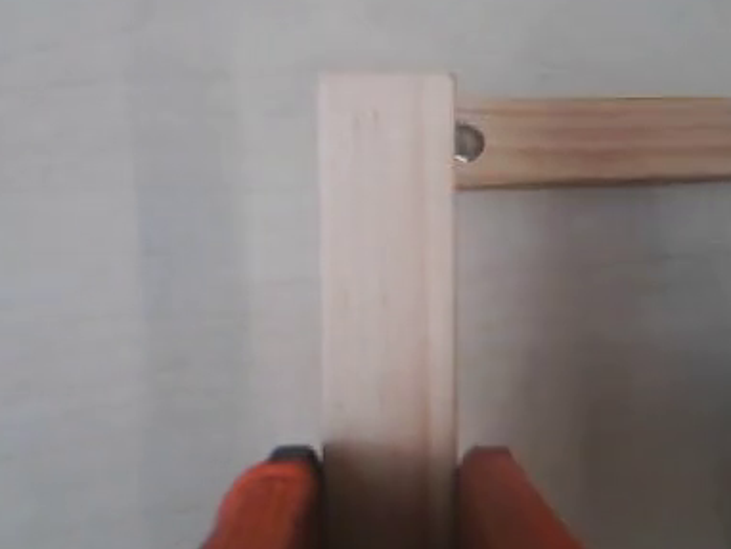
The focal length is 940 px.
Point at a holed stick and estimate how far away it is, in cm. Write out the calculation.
Position in the image: (655, 140)
Edges: (655, 98), (655, 182)
Apparent size = 182 - 98 = 84 px
Actual size: about 1.9 cm
Distance = focal length * actual size / apparent size = 940 * 1.9 / 84 = 21.3 cm
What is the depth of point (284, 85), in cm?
18.9
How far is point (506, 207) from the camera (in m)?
0.197
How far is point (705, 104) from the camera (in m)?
0.211
